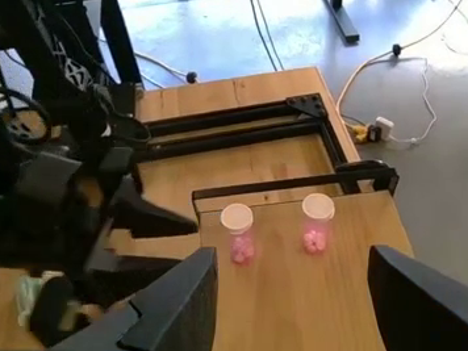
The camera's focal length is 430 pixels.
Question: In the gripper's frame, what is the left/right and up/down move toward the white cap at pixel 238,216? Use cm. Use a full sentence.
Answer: To line the gripper up with the white cap at pixel 238,216 in its own frame, it should move 2.8 cm left and 9.2 cm down.

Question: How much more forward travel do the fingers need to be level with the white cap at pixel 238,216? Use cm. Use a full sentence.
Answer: The forward distance from the fingertips along the approach axis to the white cap at pixel 238,216 is 23.3 cm.

